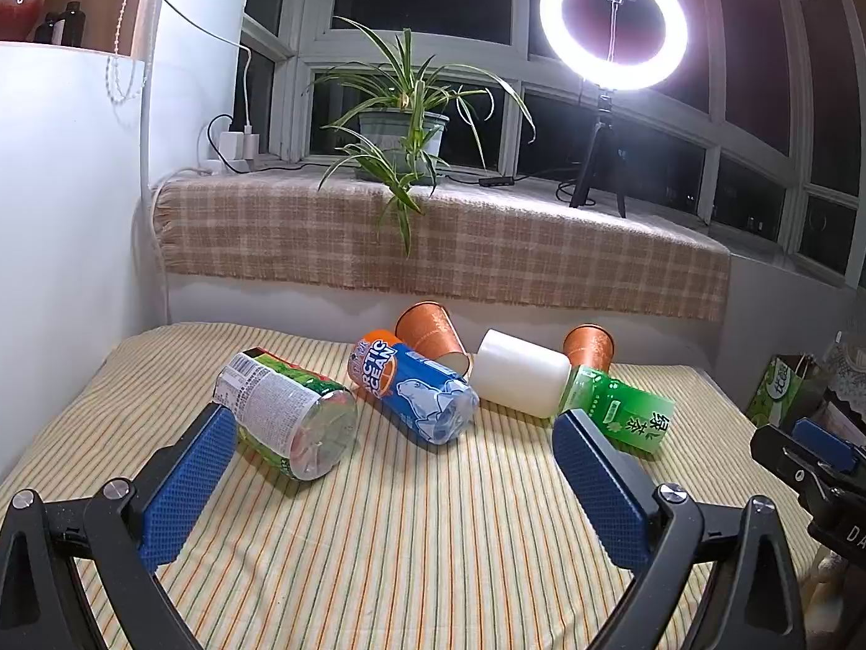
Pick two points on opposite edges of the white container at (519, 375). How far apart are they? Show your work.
True span ≈ 6.9 cm
Edge pixels: (508, 407), (530, 342)
Span in pixels = √((530 - 508)² + (407 - 342)²) = 69 px
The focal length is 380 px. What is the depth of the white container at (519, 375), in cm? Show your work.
Distance from the camera = focal length × true span / span in pixels = 380 × 6.9 / 69 = 38.0 cm
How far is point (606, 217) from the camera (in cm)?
49.5
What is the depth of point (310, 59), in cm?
102.5
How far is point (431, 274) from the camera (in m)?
0.499
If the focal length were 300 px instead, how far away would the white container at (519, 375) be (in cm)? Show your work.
Distance from the camera = focal length × true span / span in pixels = 300 × 6.9 / 69 = 30.0 cm
